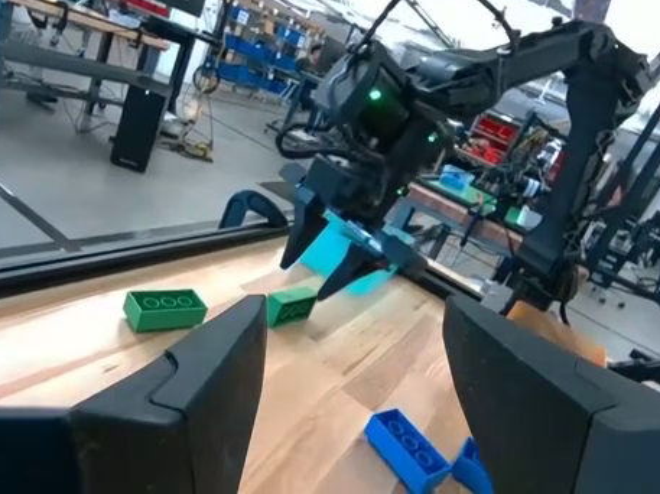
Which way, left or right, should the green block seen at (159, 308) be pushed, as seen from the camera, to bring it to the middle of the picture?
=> right
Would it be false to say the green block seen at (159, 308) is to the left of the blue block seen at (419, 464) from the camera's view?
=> no
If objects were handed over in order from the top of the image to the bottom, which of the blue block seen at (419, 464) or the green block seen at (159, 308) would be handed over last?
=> the blue block
